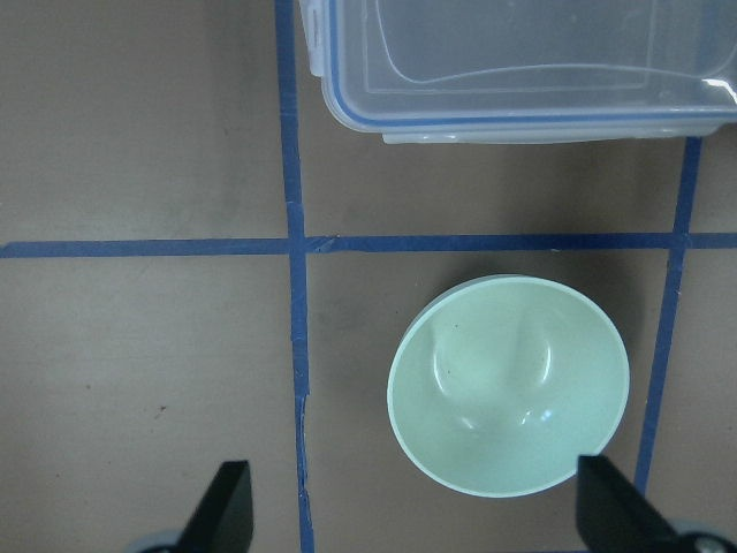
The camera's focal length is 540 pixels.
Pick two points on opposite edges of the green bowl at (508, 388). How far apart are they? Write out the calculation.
Physical size ~ 13.4 cm
Edges: (388, 386), (628, 386)
Size in the image = 628 - 388 = 240 px
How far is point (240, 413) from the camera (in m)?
0.362
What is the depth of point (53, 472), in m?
0.371
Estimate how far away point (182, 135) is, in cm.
31.1
